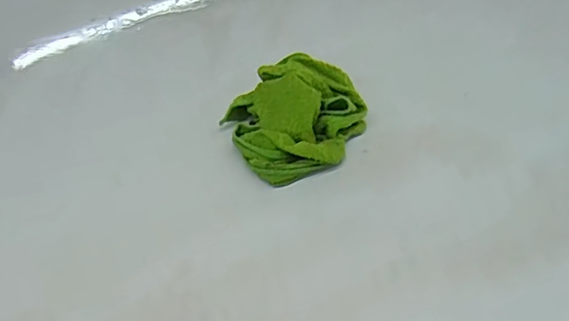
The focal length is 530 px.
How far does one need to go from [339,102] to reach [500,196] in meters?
0.144

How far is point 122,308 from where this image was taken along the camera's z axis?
373 millimetres

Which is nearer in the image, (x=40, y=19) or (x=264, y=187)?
(x=264, y=187)

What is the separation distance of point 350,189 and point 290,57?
0.452ft

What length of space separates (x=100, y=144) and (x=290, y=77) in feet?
0.640

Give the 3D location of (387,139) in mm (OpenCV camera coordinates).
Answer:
(87, -18, 448)

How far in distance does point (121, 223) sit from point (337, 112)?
19.6 centimetres

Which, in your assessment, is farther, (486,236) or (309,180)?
(309,180)

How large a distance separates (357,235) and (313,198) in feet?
0.151

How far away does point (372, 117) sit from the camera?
0.465m

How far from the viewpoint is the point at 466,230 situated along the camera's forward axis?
0.385 m

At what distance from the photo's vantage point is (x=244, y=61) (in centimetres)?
53.5

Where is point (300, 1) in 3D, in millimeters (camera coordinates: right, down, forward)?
(18, -179, 603)

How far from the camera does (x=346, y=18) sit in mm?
563

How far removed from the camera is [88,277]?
39.7 centimetres

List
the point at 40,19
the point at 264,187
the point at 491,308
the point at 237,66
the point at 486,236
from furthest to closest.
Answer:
the point at 40,19, the point at 237,66, the point at 264,187, the point at 486,236, the point at 491,308

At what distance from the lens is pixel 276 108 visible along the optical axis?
1.416 feet

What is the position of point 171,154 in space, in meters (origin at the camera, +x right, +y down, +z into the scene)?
(-0.099, -0.005, 0.468)

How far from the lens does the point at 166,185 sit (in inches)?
17.57

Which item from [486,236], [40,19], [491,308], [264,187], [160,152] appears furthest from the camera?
[40,19]

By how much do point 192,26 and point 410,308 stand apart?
1.289 feet

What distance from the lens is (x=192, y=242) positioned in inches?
15.87

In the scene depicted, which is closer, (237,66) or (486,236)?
(486,236)
